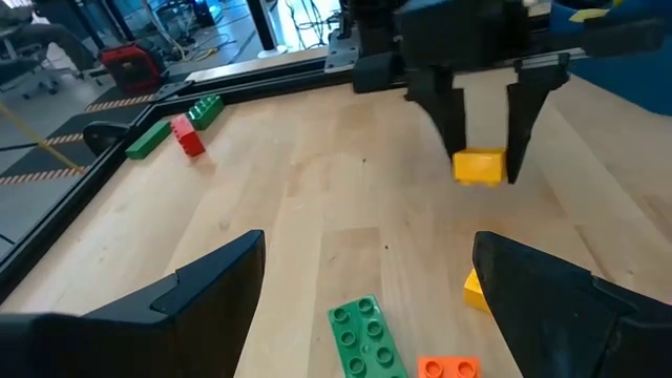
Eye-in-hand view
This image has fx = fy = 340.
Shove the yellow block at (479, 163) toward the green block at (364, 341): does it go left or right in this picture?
left
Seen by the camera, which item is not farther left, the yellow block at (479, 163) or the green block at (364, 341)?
the yellow block
